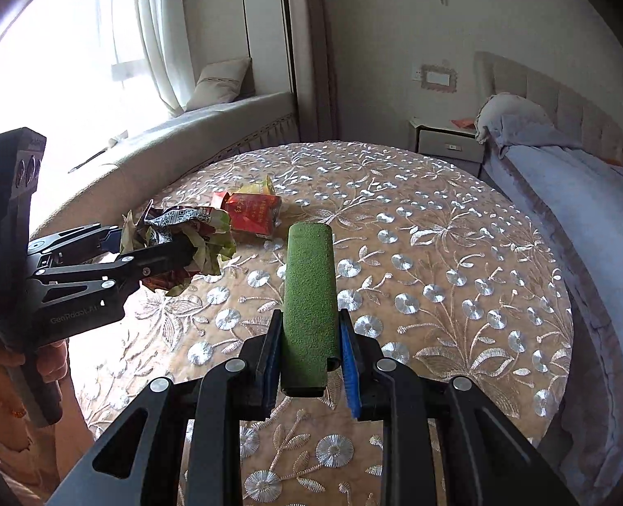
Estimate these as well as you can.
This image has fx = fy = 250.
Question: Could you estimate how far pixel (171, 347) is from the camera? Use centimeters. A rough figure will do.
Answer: about 20 cm

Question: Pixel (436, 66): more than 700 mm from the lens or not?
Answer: yes

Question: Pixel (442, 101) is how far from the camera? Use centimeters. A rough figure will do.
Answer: about 138 cm

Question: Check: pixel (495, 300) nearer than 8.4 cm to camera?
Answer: no

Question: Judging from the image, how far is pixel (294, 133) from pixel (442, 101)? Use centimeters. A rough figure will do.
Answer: about 111 cm

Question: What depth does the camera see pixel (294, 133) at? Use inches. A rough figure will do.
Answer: about 52 in

